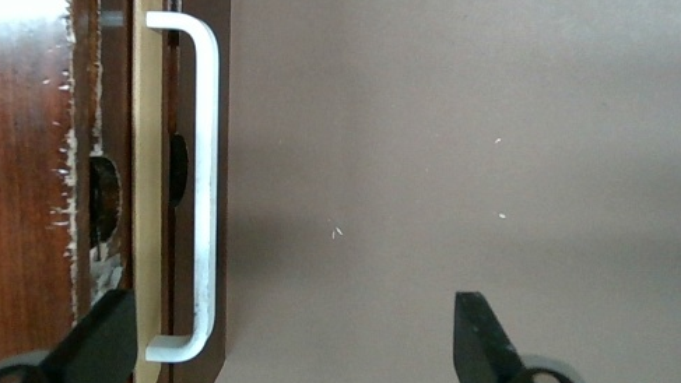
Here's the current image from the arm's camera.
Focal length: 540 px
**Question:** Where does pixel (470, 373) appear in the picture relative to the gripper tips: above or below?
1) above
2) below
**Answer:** 2

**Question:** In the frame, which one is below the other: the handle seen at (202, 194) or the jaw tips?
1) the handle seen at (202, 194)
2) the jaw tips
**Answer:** 2

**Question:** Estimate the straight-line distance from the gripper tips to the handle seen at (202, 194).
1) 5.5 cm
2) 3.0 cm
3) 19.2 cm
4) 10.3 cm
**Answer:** 4

